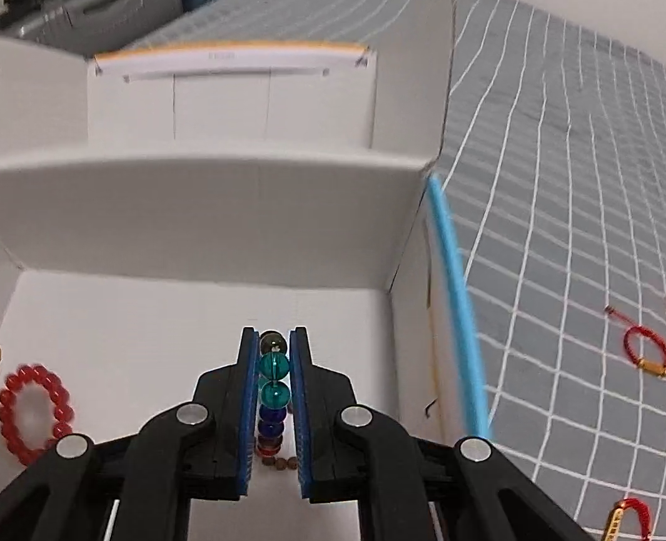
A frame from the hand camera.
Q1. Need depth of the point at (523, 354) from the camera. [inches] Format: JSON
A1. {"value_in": 10.7}

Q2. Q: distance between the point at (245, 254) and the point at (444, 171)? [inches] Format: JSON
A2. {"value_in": 9.8}

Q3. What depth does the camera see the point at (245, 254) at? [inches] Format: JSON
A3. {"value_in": 10.2}

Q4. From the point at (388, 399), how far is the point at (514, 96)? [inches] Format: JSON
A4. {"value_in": 22.0}

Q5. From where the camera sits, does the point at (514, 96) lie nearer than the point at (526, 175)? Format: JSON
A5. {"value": false}

